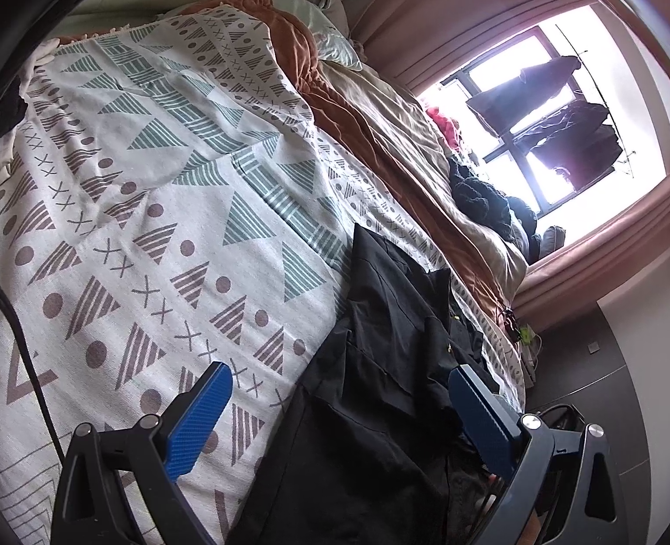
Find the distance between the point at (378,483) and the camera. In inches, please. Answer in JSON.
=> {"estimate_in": 7.4}
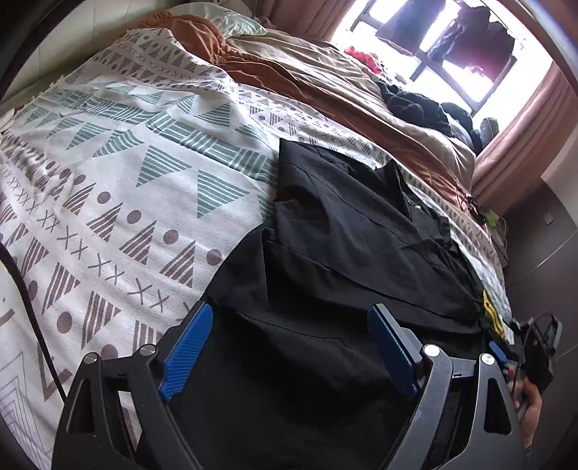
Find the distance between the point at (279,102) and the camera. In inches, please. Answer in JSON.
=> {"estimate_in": 17.4}
